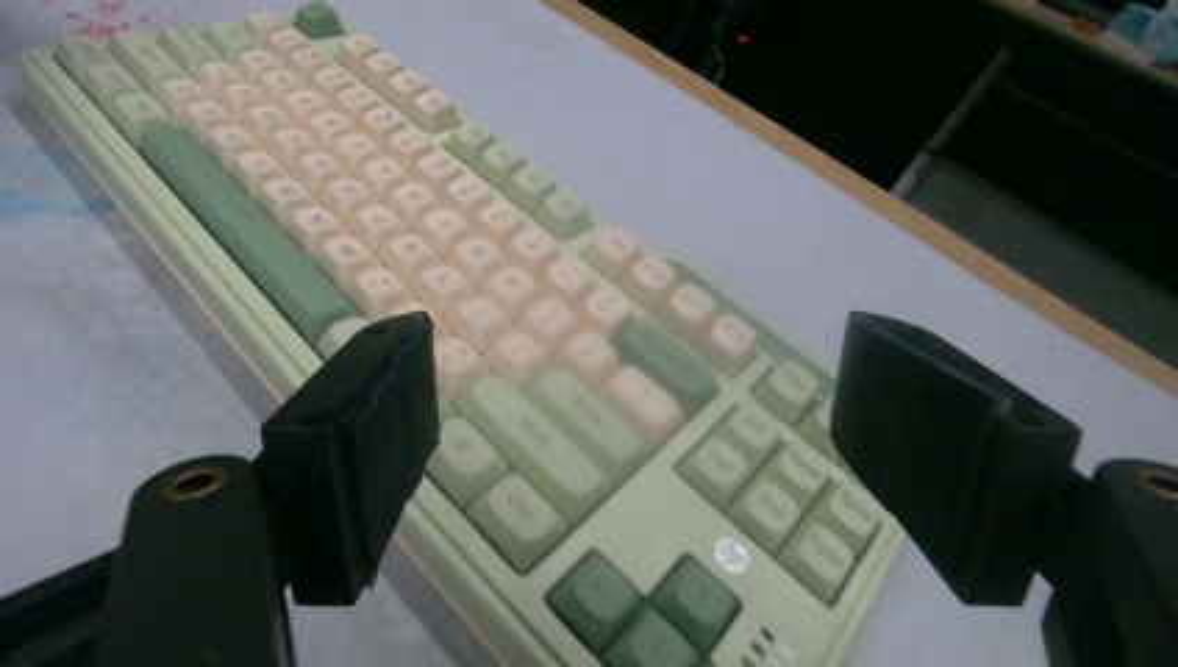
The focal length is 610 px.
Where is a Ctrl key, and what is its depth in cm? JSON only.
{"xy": [512, 515], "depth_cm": 15.6}
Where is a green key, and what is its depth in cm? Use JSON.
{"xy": [595, 601], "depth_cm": 14.7}
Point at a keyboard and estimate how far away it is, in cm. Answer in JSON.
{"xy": [643, 526], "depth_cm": 17.1}
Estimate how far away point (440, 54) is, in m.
0.397
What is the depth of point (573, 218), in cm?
24.3
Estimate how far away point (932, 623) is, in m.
0.205
